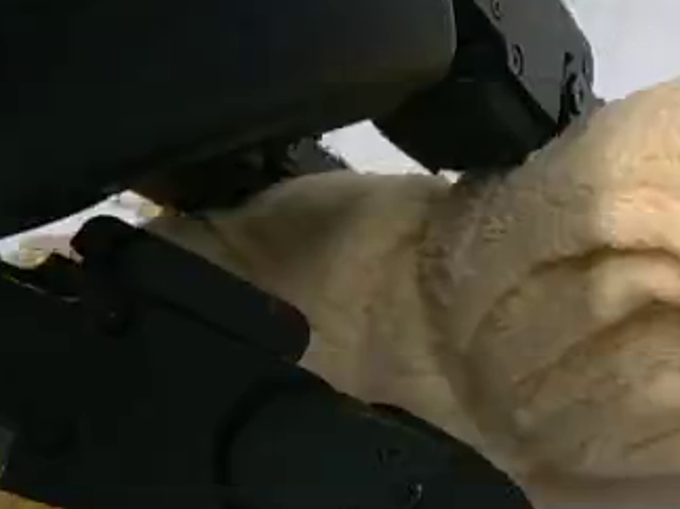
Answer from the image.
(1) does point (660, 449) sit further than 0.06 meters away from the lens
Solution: Yes.
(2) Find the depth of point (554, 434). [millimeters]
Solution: Close to 118 millimeters.
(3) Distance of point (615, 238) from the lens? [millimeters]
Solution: Point (615, 238) sits about 99 millimeters away.
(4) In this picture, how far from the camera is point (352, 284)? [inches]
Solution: Depth: 4.9 inches.
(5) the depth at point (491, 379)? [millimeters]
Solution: Its depth is about 117 millimeters.
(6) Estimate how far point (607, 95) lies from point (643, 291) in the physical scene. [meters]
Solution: Straight line: 0.131 meters.
